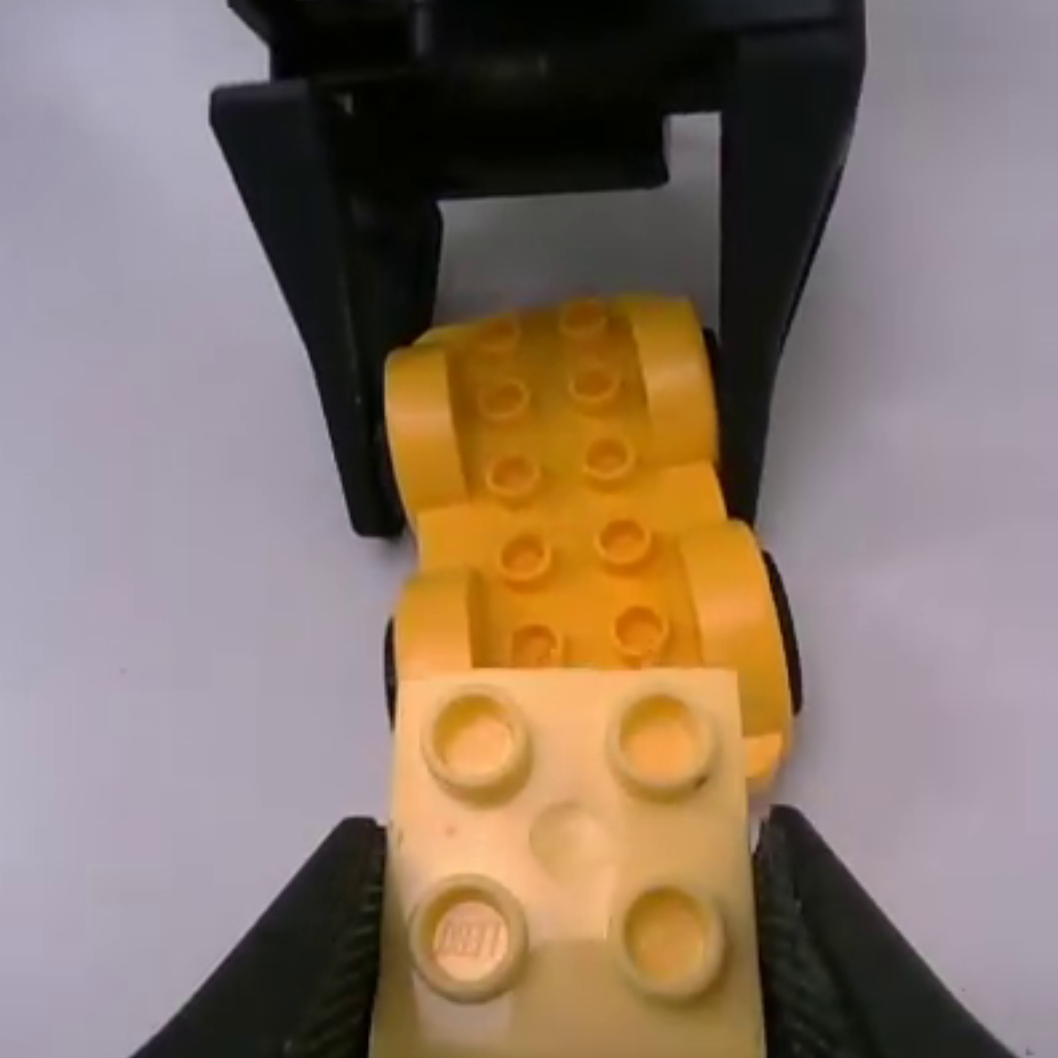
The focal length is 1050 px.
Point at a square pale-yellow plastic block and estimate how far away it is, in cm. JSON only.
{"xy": [570, 931], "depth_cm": 8.7}
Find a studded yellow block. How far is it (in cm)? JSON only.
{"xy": [551, 431], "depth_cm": 17.9}
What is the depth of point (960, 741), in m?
0.165
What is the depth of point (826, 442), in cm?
19.9
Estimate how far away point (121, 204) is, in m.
0.268
